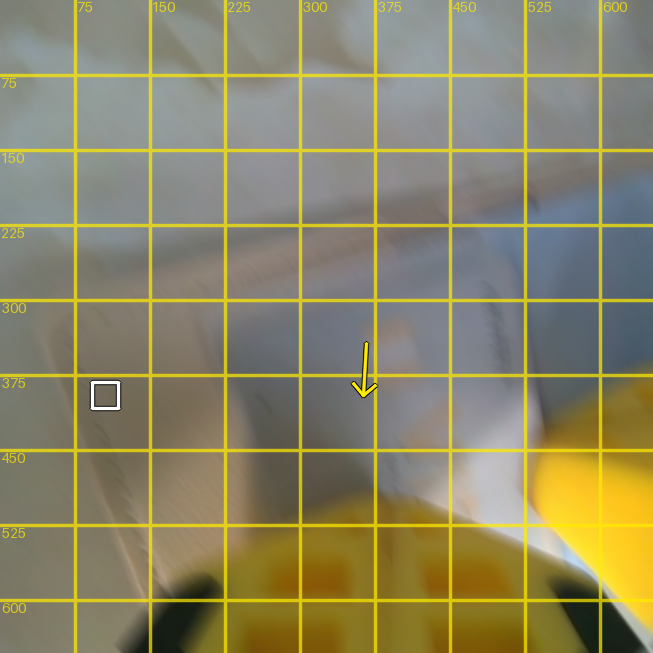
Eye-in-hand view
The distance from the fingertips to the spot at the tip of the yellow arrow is 23 mm.
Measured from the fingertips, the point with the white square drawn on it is 51 mm away.
